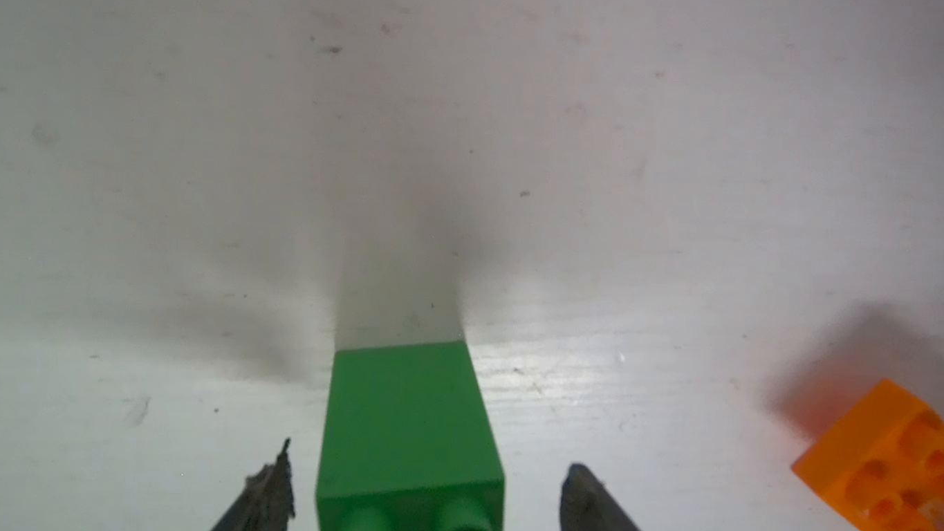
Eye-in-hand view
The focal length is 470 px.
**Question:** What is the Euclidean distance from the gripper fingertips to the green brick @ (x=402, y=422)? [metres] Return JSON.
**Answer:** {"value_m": 0.017}

